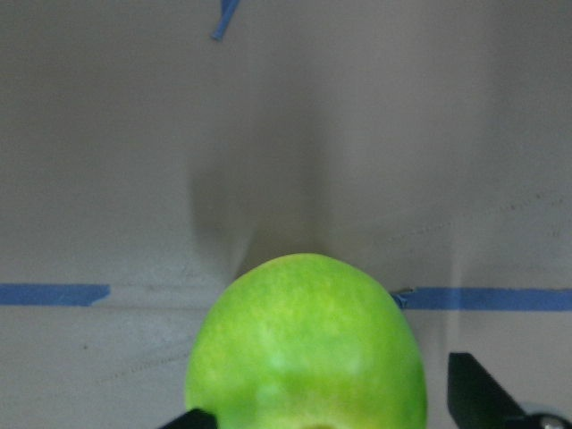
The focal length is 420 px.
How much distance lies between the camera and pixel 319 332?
0.407ft

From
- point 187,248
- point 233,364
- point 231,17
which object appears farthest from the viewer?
point 187,248

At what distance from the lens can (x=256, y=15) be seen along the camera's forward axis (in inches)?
5.80

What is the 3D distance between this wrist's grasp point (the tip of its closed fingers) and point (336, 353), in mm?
43

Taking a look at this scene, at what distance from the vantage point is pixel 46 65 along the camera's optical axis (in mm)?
154

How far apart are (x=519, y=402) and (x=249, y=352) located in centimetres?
12.8

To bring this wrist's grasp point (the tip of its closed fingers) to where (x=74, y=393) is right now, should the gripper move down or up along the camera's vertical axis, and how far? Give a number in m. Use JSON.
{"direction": "down", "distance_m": 0.023}

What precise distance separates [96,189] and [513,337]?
0.179 meters

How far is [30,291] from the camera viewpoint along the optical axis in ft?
0.577

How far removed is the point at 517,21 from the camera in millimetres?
144

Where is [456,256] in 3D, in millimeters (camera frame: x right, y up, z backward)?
(66, -16, -164)

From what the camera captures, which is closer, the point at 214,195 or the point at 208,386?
the point at 208,386

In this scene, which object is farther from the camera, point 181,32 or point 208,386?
point 181,32

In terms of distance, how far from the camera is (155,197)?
0.164m

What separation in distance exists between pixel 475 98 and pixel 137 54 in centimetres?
12.4

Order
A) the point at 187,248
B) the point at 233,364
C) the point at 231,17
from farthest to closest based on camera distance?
the point at 187,248 > the point at 231,17 > the point at 233,364

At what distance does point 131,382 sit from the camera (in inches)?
7.23

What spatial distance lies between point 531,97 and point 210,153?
119mm

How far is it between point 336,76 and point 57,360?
0.553 feet

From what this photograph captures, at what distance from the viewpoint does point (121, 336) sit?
0.586ft

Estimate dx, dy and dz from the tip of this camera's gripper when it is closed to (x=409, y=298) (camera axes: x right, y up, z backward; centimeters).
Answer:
(3.8, 2.4, -0.8)

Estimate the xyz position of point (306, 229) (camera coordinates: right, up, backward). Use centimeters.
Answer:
(0.7, -0.6, -16.4)

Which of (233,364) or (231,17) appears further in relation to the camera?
(231,17)

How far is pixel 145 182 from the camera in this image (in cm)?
16.3

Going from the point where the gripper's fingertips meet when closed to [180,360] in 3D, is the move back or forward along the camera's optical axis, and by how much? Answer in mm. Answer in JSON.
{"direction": "forward", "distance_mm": 19}

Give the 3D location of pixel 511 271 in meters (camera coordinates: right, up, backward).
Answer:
(0.088, -0.022, -0.164)

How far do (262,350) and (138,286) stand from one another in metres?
0.075
